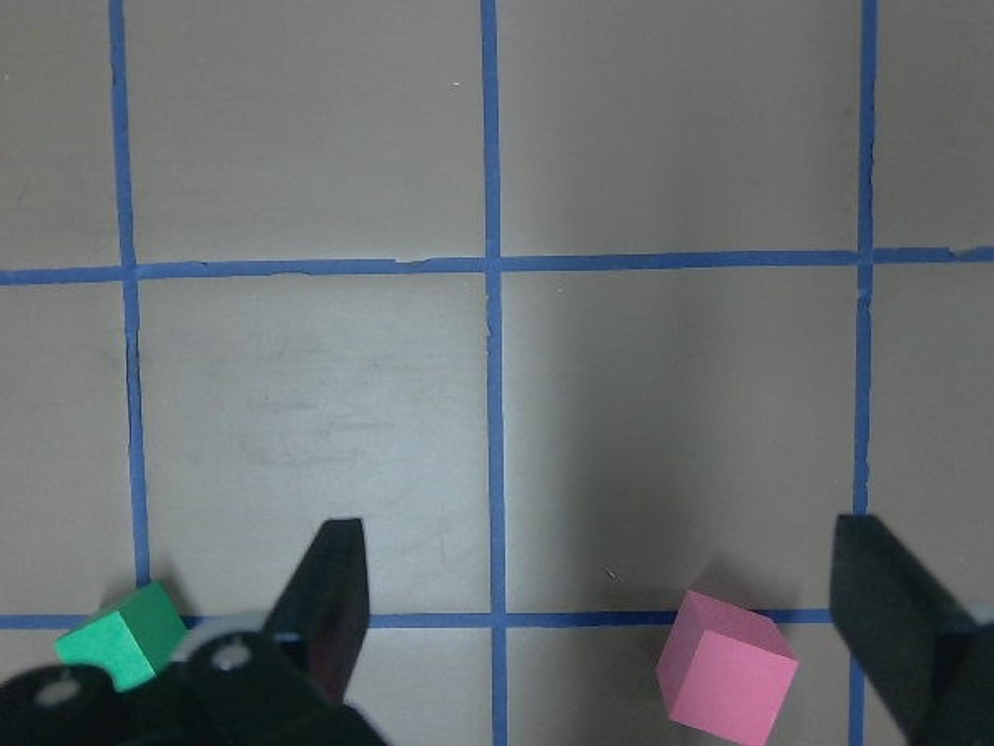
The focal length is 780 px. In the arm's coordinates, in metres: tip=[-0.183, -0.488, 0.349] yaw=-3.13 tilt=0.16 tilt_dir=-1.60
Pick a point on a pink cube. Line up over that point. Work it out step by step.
Pink cube: at (725, 667)
Spot straight below the gripper: (569, 379)
Gap right in the image ≈ 0.089 m
Gap up in the image ≈ -0.167 m
Image right, in the arm's axes = (cos(yaw), sin(yaw)) = (cos(-3.13), sin(-3.13)) = (-1.000, -0.012)
Image up, in the arm's axes = (-sin(yaw), cos(yaw)) = (0.012, -1.000)
Move = gap right × image right + gap up × image up = 0.089 × (-1.000, -0.012) + (-0.167) × (0.012, -1.000) = (-0.091, 0.166) m
Target = tip + move = (-0.183, -0.488) + (-0.091, 0.166) = (-0.274, -0.322) m
Distance to move = √((-0.091)² + 0.166²) = 0.189 m
Lined up to begin with (within 0.02 m)? 0.189 ≥ 0.02, so no
